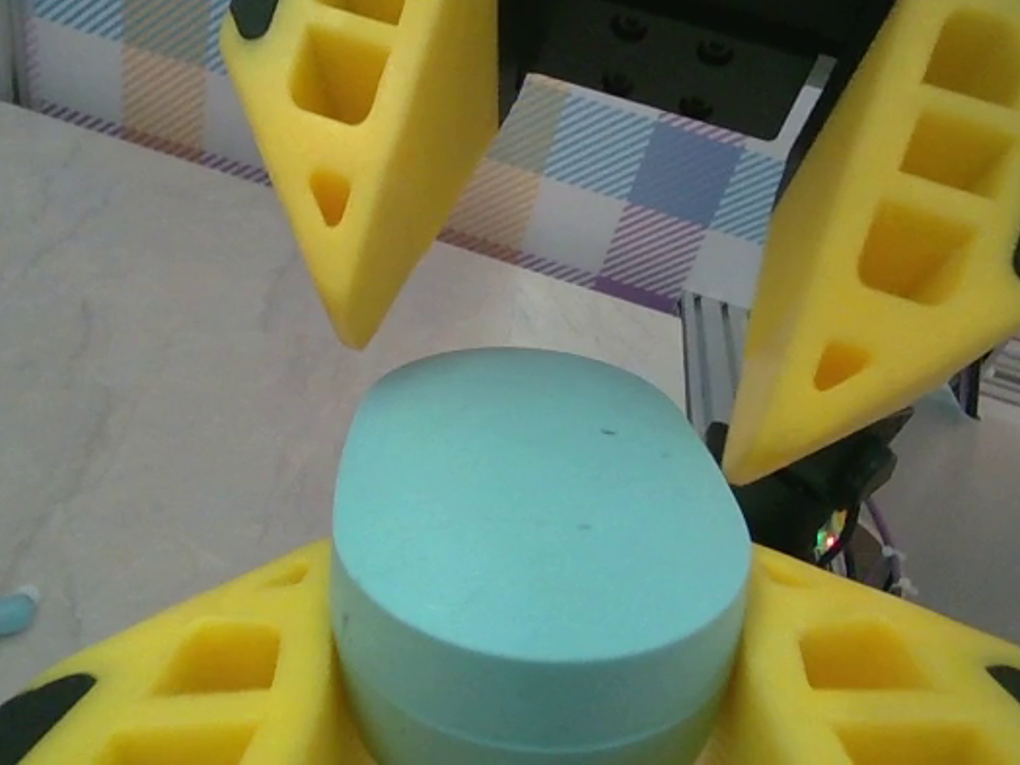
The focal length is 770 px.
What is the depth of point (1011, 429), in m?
0.75
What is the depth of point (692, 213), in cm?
76.2
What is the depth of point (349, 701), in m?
0.07
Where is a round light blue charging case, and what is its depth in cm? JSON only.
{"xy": [538, 584], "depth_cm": 6.0}
